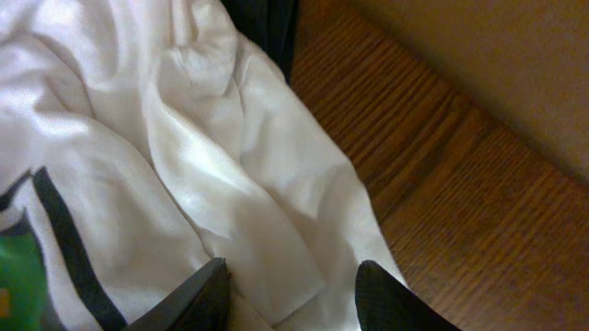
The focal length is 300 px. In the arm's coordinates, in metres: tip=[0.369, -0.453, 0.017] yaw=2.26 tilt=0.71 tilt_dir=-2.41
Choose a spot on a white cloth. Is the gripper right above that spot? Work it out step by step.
White cloth: at (201, 173)
Going straight down, the gripper lands at: (292, 272)
Error right in the image ≈ -0.033 m
Error up in the image ≈ 0.034 m
Image right, in the arm's axes = (cos(yaw), sin(yaw)) = (cos(2.26), sin(2.26)) = (-0.636, 0.772)
Image up, in the arm's axes = (-sin(yaw), cos(yaw)) = (-0.772, -0.636)
Move = error right × image right + error up × image up = -0.033 × (-0.636, 0.772) + 0.034 × (-0.772, -0.636) = (-0.005, -0.047) m
Goal = tip + move = (0.369, -0.453) + (-0.005, -0.047) = (0.364, -0.500) m
Distance to move = √((-0.005)² + (-0.047)²) = 0.047 m
Lined up (within 0.02 m)? 0.047 ≥ 0.02, so no
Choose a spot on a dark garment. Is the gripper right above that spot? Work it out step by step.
Dark garment: at (264, 17)
Going straight down, the gripper lands at: (292, 272)
Error right in the image ≈ -0.013 m
Error up in the image ≈ 0.107 m
Image right, in the arm's axes = (cos(yaw), sin(yaw)) = (cos(2.26), sin(2.26)) = (-0.636, 0.772)
Image up, in the arm's axes = (-sin(yaw), cos(yaw)) = (-0.772, -0.636)
Move = error right × image right + error up × image up = -0.013 × (-0.636, 0.772) + 0.107 × (-0.772, -0.636) = (-0.074, -0.078) m
Goal = tip + move = (0.369, -0.453) + (-0.074, -0.078) = (0.295, -0.531) m
Distance to move = √((-0.074)² + (-0.078)²) = 0.108 m
Lined up (within 0.02 m)? 0.108 ≥ 0.02, so no
